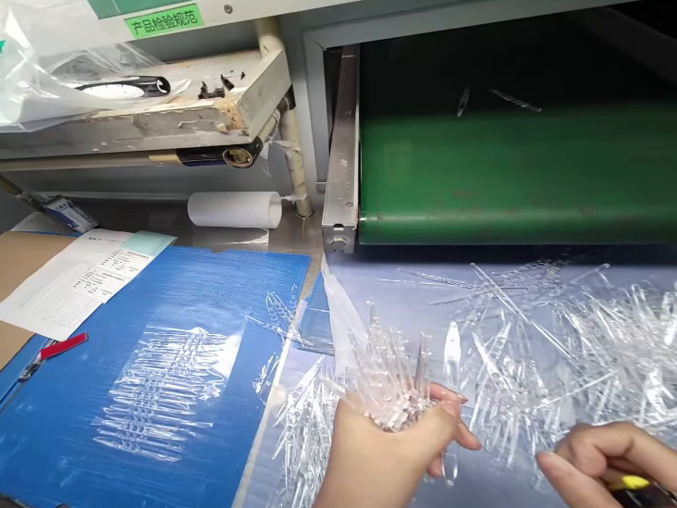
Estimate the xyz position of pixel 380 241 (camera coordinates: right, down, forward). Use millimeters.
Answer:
(49, -20, 393)

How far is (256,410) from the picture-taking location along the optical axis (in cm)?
33.2

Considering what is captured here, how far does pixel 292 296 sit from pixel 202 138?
11.92 inches

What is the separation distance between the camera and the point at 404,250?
1.647ft

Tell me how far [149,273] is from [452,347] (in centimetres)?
51.0

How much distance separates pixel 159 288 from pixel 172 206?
0.27 meters

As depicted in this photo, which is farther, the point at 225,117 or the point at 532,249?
the point at 532,249

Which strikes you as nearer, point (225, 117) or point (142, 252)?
point (225, 117)

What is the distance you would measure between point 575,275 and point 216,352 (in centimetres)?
51.8

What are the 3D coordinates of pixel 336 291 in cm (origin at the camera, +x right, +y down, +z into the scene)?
(-0.7, 7.7, 44.7)

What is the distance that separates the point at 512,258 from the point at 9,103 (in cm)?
62.5

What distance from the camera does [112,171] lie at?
0.59 metres

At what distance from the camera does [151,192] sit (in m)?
0.59

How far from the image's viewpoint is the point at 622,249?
50.1cm

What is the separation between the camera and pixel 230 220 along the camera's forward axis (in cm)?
51.2

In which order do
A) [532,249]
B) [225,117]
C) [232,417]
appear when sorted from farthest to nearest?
[532,249] → [232,417] → [225,117]

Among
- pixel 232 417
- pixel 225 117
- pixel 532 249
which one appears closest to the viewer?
pixel 225 117

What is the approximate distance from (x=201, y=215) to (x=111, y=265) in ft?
0.75

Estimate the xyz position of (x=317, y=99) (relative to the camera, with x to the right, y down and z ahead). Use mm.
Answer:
(-34, -288, 428)

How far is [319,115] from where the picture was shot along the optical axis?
0.45m

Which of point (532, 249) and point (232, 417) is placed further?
point (532, 249)

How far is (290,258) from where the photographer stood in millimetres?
503

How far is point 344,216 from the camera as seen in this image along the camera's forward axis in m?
0.37
